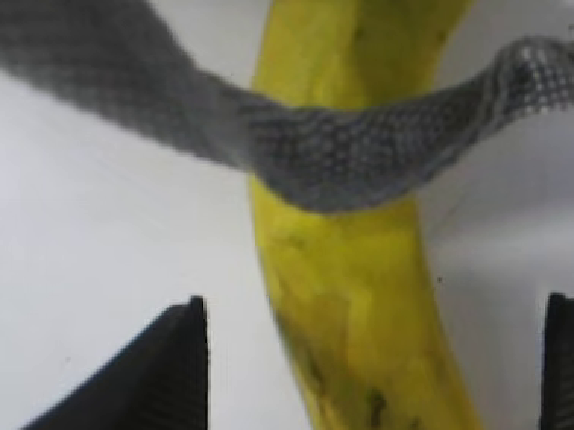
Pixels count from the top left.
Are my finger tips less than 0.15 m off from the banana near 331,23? Yes
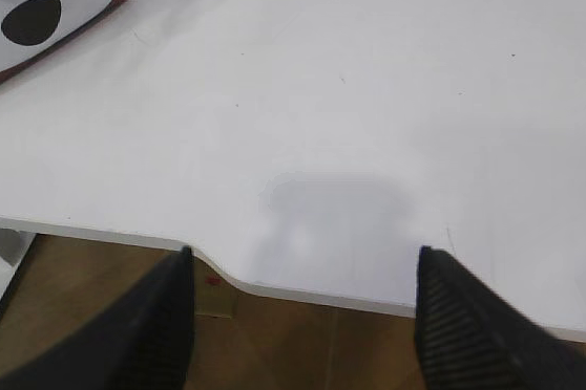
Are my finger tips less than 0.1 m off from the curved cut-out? No
